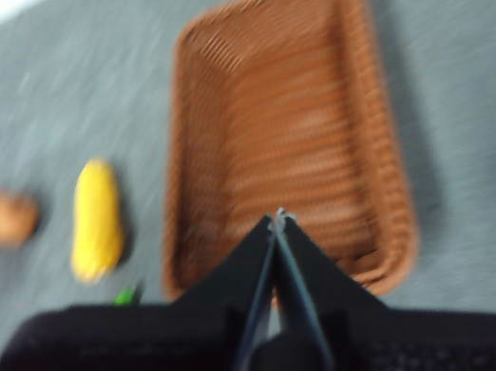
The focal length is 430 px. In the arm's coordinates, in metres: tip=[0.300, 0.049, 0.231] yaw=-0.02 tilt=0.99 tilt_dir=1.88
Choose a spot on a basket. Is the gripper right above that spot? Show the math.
Basket: pixel (288, 125)
Where the gripper would land: (415, 324)
Error right in the image ≈ -0.083 m
Error up in the image ≈ 0.171 m
Image right, in the arm's axes = (cos(yaw), sin(yaw)) = (cos(-0.02), sin(-0.02)) = (1.000, -0.020)
Image up, in the arm's axes = (-sin(yaw), cos(yaw)) = (0.020, 1.000)
Move = error right × image right + error up × image up = -0.083 × (1.000, -0.020) + 0.171 × (0.020, 1.000) = (-0.080, 0.173) m
Target = tip + move = (0.300, 0.049) + (-0.080, 0.173) = (0.220, 0.222) m
Length of the move = √((-0.080)² + 0.173²) = 0.191 m
Lined up (within 0.02 m)? 0.191 ≥ 0.02, so no
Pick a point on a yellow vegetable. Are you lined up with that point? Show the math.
Yellow vegetable: pixel (98, 217)
Where the gripper would land: (415, 324)
Error right in the image ≈ -0.290 m
Error up in the image ≈ 0.109 m
Image right, in the arm's axes = (cos(yaw), sin(yaw)) = (cos(-0.02), sin(-0.02)) = (1.000, -0.020)
Image up, in the arm's axes = (-sin(yaw), cos(yaw)) = (0.020, 1.000)
Move = error right × image right + error up × image up = -0.290 × (1.000, -0.020) + 0.109 × (0.020, 1.000) = (-0.288, 0.115) m
Target = tip + move = (0.300, 0.049) + (-0.288, 0.115) = (0.012, 0.164) m
Length of the move = √((-0.288)² + 0.115²) = 0.310 m
Lined up (within 0.02 m)? 0.310 ≥ 0.02, so no
